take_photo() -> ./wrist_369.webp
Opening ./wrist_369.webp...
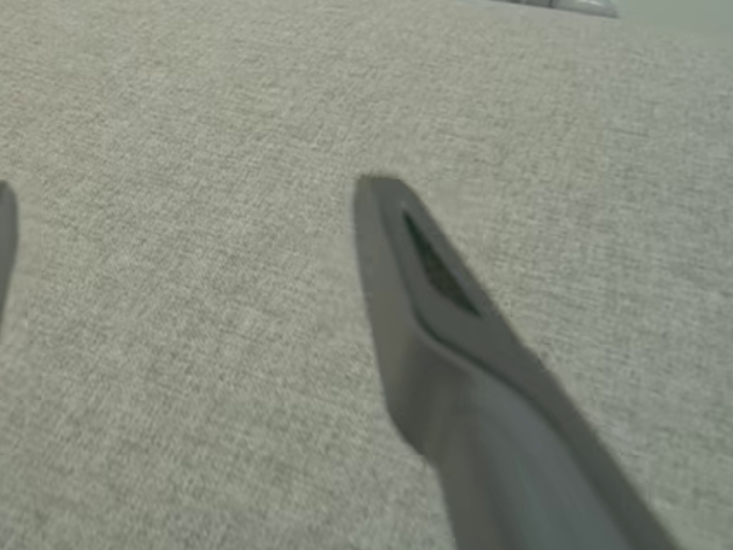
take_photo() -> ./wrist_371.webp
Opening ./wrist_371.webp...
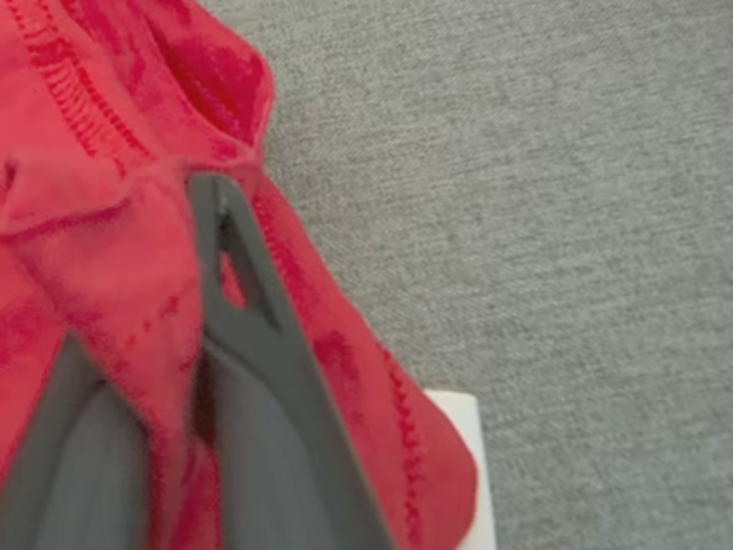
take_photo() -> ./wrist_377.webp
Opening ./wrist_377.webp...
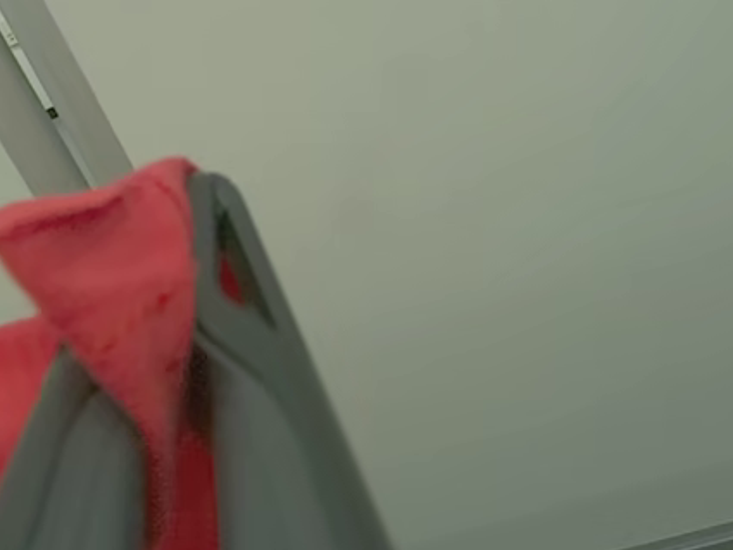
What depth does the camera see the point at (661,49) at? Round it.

The point at (661,49) sits about 58 cm away.

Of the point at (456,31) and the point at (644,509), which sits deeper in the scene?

That would be the point at (644,509).

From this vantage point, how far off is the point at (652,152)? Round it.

Somewhere near 62 cm.

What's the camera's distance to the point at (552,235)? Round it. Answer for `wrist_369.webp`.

Around 22 cm.

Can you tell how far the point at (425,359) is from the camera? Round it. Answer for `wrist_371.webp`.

15 cm.

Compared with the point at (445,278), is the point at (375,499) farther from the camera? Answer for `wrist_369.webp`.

yes

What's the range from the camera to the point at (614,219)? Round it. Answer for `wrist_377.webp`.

Estimated at 64 cm.

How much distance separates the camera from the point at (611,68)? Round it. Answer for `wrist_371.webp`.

19 cm from the camera.

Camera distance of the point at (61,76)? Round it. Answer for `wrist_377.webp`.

Roughly 55 cm from the viewpoint.

